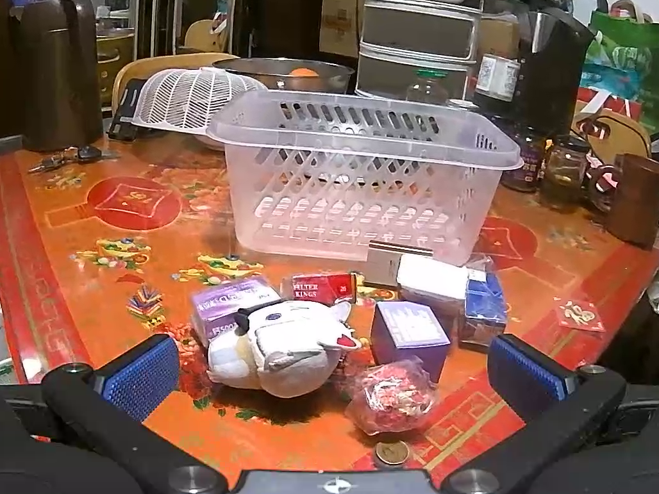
Prompt: If the gripper drifted off the white stuffed toy and ended up over the round coin near [395, 453], which way did it drift, left or right?
Response: Right

Prompt: Suppose a coordinate system puts the round coin near [395, 453] at a lower x than the white stuffed toy. Toward which image side, right or left, does x increase?
Response: Left

Prompt: Once the photo is flipped top to bottom, which side of the frame holds the purple box near [213, 305], left or right?
Response: Left

Prompt: Would it be wrong to say the purple box near [213, 305] is in the right half of the picture?
Response: Yes

